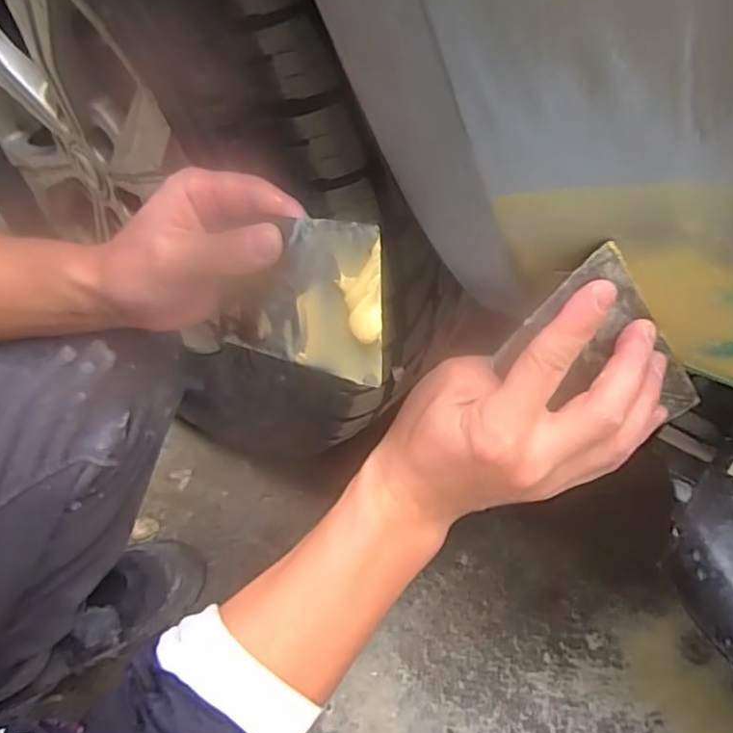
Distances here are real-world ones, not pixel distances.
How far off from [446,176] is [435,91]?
3.8cm

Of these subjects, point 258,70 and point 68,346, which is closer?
point 258,70

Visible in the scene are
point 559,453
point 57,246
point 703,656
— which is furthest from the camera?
point 703,656

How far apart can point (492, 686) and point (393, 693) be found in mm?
90

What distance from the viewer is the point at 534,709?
1.864ft

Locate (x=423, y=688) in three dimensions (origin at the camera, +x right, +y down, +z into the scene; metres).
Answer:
(0.053, 0.292, 0.594)

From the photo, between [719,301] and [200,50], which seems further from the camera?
[200,50]

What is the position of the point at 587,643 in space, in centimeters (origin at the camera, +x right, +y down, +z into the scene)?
(20.6, 25.7, 59.8)

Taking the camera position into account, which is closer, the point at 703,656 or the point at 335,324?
the point at 335,324

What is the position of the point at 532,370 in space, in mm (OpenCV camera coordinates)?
(71, 1, 270)

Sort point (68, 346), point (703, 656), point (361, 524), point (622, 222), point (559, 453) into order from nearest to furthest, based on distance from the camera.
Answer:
point (622, 222) → point (559, 453) → point (361, 524) → point (68, 346) → point (703, 656)

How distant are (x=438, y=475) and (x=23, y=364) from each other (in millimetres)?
272

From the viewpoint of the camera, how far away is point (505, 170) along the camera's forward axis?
24.5cm

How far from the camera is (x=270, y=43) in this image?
353 mm

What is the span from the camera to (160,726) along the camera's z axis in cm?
29.8

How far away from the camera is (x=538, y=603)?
0.631 metres

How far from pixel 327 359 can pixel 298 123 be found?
15.7cm

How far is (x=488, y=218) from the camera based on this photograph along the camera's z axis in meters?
0.271

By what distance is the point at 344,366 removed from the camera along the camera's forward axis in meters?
0.297

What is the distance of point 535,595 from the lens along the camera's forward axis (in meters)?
0.637

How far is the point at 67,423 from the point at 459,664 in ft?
1.358

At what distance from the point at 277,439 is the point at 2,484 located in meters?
0.289

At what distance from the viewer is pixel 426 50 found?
22.5cm
